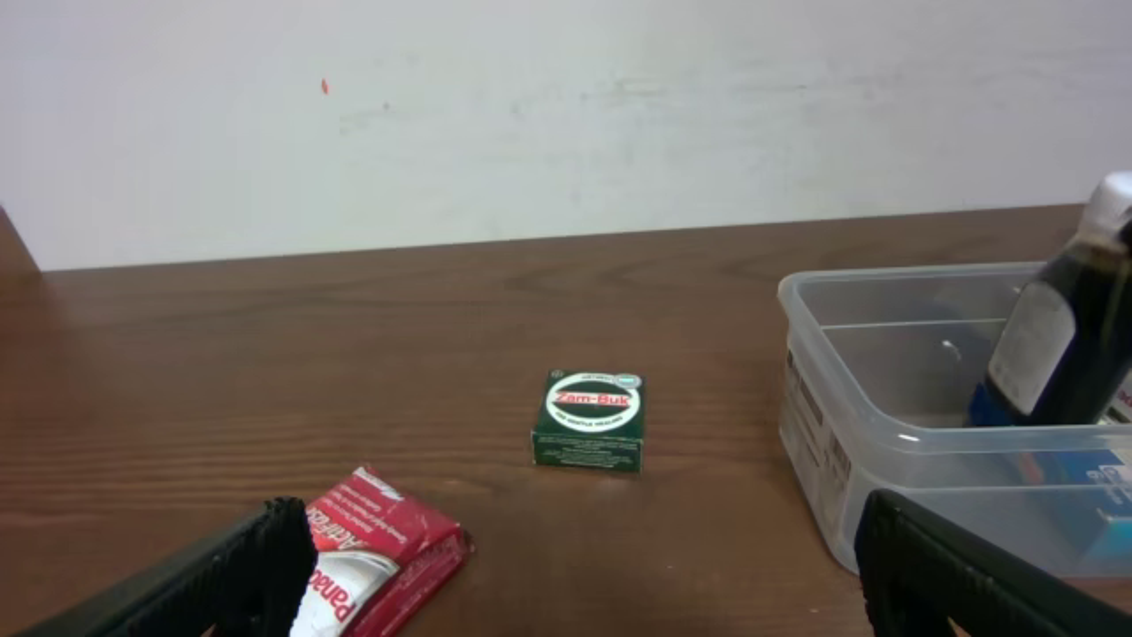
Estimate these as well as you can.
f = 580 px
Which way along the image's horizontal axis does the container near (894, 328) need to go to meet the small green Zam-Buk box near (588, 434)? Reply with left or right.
Left
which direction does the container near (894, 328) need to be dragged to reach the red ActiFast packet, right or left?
Left
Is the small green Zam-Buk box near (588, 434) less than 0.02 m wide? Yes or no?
No
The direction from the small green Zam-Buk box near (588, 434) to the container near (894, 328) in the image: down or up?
Up
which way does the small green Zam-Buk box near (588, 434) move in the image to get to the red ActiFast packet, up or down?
Down
